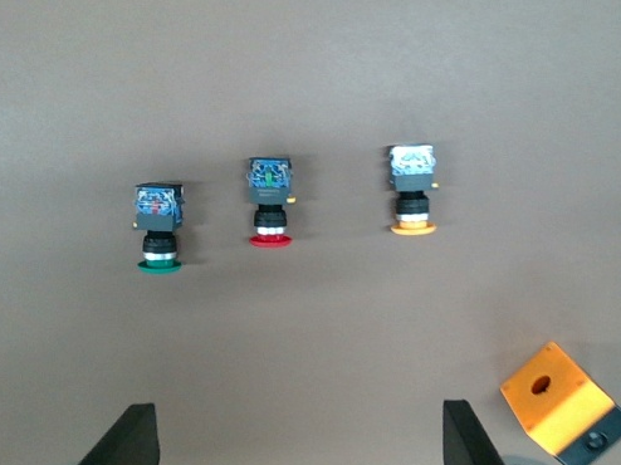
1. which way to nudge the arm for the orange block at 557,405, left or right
Hmm, right.
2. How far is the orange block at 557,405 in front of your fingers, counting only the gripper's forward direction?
Looks like 237 mm.
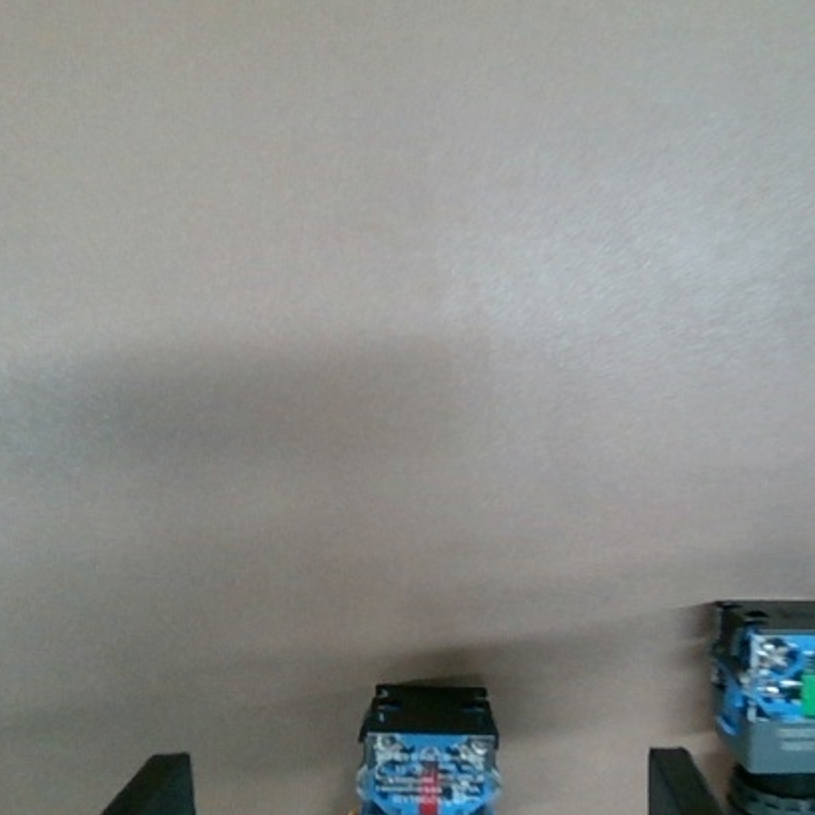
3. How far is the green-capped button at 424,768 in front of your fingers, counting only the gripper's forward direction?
Looks like 29 mm.
